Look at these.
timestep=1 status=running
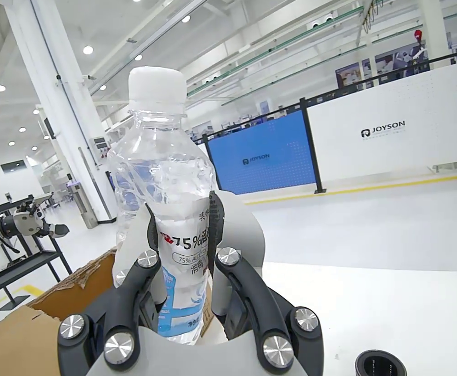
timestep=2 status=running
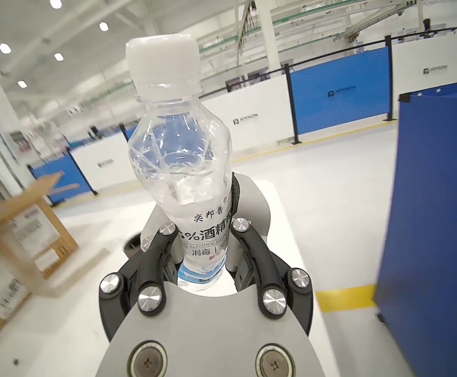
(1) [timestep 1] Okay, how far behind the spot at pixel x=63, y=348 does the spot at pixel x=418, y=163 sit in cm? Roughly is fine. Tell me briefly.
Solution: Approximately 235 cm.
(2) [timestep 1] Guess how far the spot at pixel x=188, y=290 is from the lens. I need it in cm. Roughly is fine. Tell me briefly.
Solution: 12 cm.
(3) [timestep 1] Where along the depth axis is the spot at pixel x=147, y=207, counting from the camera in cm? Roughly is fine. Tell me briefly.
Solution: The spot at pixel x=147, y=207 sits about 11 cm away.
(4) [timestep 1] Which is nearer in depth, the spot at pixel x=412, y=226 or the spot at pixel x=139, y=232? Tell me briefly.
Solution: The spot at pixel x=139, y=232, it seems.
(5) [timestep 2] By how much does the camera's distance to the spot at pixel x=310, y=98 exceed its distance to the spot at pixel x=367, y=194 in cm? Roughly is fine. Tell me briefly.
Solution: by 122 cm
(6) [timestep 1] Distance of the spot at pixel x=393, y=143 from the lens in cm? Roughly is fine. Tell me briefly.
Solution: 244 cm or so.
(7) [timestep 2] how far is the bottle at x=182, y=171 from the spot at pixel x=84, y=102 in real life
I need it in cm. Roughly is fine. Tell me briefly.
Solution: 545 cm
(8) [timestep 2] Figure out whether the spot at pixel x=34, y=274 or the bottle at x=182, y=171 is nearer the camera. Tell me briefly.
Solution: The bottle at x=182, y=171 sits closer.
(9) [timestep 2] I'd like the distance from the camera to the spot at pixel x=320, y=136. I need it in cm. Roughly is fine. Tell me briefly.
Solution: 269 cm or so.
